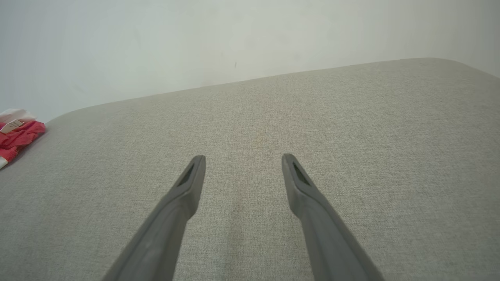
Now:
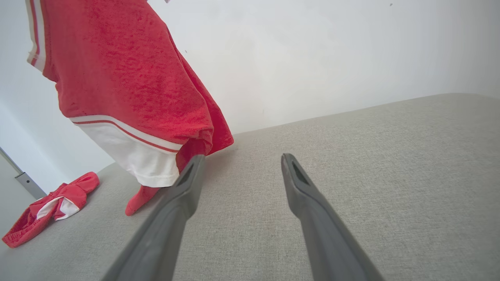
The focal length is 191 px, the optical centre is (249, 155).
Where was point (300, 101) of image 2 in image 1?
[276, 55]
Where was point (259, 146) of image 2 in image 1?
[223, 97]
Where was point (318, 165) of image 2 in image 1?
[283, 118]
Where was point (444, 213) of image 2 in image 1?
[408, 170]
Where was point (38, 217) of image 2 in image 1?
out of view
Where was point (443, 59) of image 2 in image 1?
[428, 22]
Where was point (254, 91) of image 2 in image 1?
[225, 38]
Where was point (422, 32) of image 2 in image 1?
out of view
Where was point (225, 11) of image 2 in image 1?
out of view
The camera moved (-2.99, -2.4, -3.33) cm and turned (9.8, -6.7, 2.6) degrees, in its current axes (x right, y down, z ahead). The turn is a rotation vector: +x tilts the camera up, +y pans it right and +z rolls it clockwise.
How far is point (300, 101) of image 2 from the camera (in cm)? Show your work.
Same point in image 1: (276, 55)
Lens distortion: small
Without the rotation = (276, 55) rotated by (-9.8, 6.7, -2.6) degrees = (293, 90)
Disparity in y = 90 - 101 = -11 px
Pixels from centre = 90 - 155 = -65 px
Depth = (focal length * move down - pixels from centre * move ahead) / disparity = (191 * (-2.4) - (-65) * (-3.33)) / (-11) = (-458.4 - 216.45) / (-11) = -674.85 / (-11) = 61.4 cm
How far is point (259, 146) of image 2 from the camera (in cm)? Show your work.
Same point in image 1: (223, 97)
Lens distortion: small
Without the rotation = (223, 97) rotated by (-9.8, 6.7, -2.6) degrees = (244, 132)
Disparity in x = 244 - 259 = -15 px
Pixels from centre = 244 - 249 = -5 px
Depth = (focal length * move right - pixels from centre * move ahead) / disparity = (191 * (-2.99) - (-5) * (-3.33)) / (-15) = (-571.09 - 16.65) / (-15) = -587.74 / (-15) = 39.2 cm
